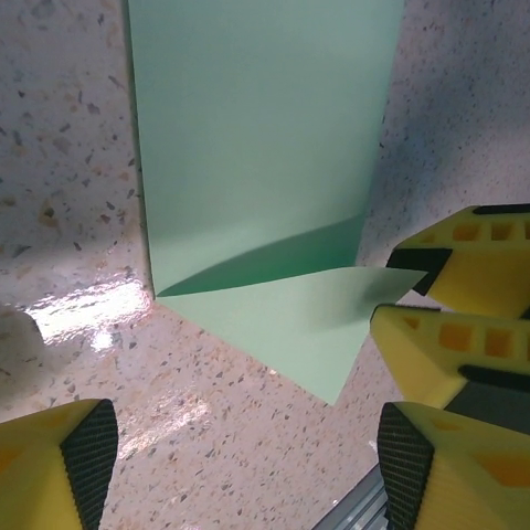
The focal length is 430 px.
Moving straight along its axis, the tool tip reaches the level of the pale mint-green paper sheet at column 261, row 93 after 6 cm.
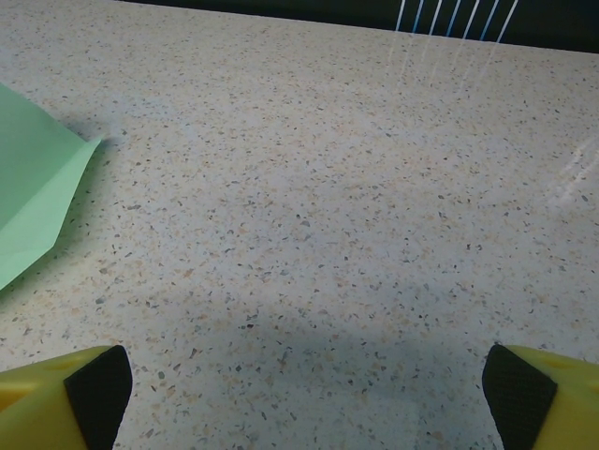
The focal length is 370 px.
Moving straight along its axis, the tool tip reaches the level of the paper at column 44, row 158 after 15 cm.
